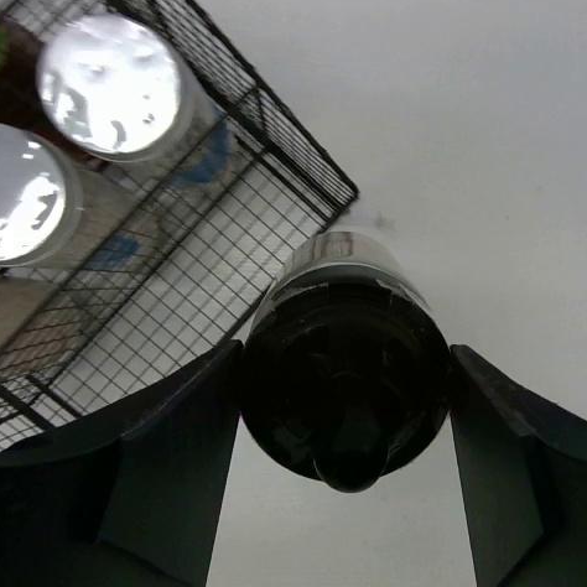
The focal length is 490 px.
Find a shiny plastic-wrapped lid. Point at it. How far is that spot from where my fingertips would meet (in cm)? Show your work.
Where the fingertips would meet: pixel (347, 352), depth ≈ 14.9 cm
Shiny plastic-wrapped lid: pixel (110, 78), depth ≈ 19.4 cm
Forward = object depth - fingertip depth = 19.4 - 14.9 = 4.5 cm
Right of the fingertips ≈ -9.8 cm
Down from the fingertips ≈ -10.6 cm
Total distance = √(forward² + right² + down²) = √(4.5² + (-9.8)² + (-10.6)²) = 15.1 cm
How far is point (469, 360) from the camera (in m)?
0.13
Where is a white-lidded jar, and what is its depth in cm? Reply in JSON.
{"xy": [43, 209], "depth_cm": 19.9}
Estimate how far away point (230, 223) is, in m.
0.38
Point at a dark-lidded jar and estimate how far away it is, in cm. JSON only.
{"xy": [347, 364], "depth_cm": 12.1}
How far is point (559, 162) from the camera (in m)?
0.42
